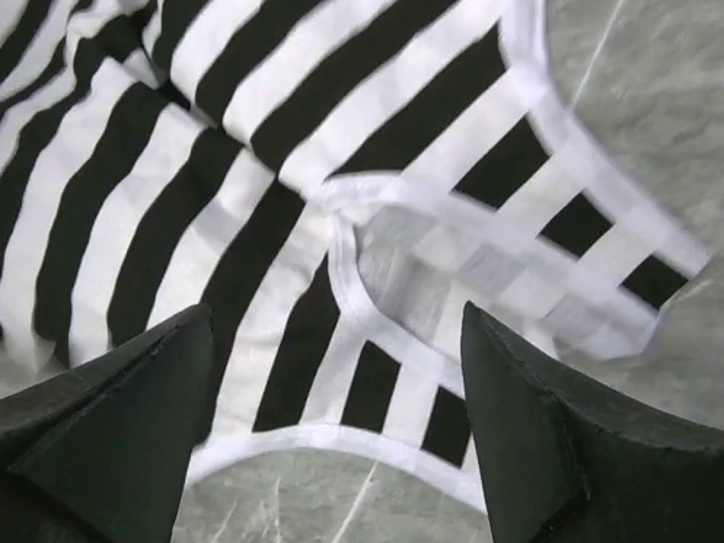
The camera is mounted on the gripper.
The camera is separated from the surface at (662,325) by 0.24 m.
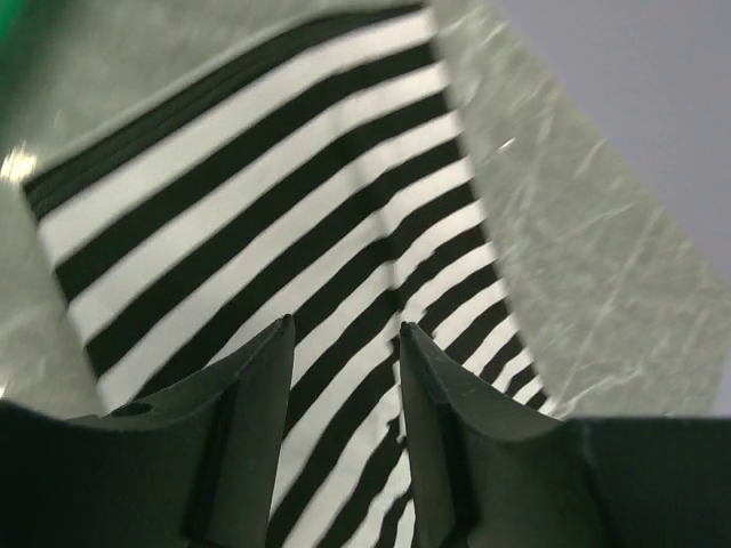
The camera is separated from the surface at (667,211) by 0.56 m.
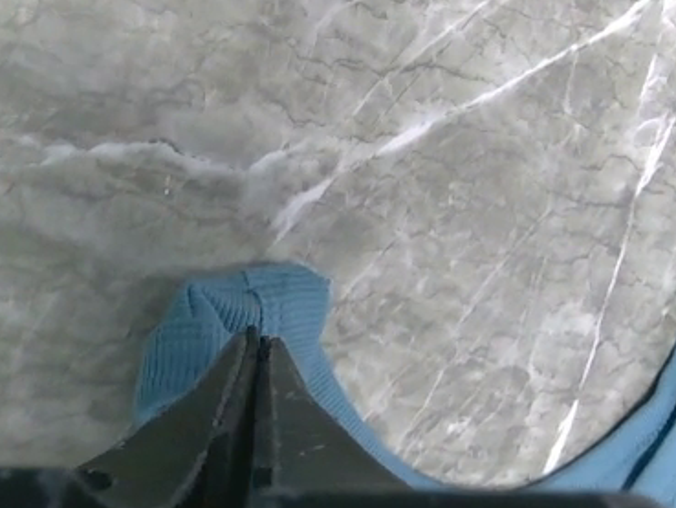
The camera is separated from the surface at (654,105) by 0.26 m.
